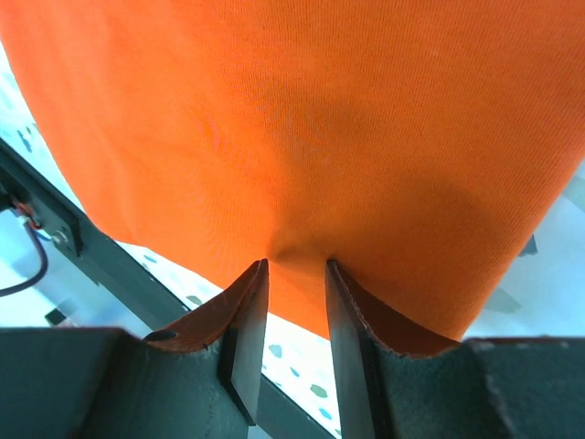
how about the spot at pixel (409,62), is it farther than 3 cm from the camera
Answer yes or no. yes
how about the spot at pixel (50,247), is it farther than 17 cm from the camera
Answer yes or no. yes
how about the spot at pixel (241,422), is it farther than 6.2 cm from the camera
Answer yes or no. yes
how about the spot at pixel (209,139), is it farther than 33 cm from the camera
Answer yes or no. no
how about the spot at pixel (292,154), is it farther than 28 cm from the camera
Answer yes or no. no
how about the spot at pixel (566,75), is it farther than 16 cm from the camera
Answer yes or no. no
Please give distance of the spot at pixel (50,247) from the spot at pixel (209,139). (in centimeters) 38.4
